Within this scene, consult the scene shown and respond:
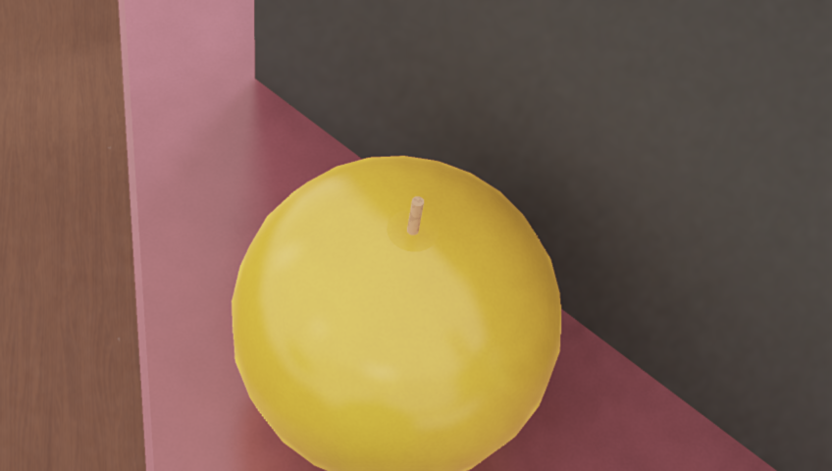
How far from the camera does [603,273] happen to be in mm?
305

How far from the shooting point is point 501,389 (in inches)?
9.85

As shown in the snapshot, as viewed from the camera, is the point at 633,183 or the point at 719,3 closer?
the point at 719,3

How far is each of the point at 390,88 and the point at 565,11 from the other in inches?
2.94

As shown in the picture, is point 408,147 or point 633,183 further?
point 408,147

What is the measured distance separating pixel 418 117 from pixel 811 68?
12.2 centimetres

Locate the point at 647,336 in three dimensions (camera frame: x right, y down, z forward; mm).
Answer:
(61, 27, 309)

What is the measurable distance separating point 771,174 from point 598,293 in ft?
0.250

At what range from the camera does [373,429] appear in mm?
246

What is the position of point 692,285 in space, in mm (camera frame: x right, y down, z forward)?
(67, 12, 285)

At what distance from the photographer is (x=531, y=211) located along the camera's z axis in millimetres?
311

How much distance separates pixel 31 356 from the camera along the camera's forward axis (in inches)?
51.80

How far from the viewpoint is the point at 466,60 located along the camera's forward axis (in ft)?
0.957

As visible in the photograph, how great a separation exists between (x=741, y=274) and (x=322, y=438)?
10.3 centimetres

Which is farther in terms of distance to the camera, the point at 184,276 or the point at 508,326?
the point at 184,276

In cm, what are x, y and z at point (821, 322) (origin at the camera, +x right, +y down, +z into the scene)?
(9.1, 1.9, 26.2)

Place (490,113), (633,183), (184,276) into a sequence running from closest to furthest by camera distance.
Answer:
(633,183) < (490,113) < (184,276)

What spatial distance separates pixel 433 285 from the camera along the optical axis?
244mm

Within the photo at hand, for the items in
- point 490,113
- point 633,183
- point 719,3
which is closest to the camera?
point 719,3

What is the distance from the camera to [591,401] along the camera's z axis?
1.023 feet

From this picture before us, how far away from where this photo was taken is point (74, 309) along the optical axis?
1.357 metres

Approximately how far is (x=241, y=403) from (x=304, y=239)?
0.222ft

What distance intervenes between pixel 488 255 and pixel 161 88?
0.499 ft
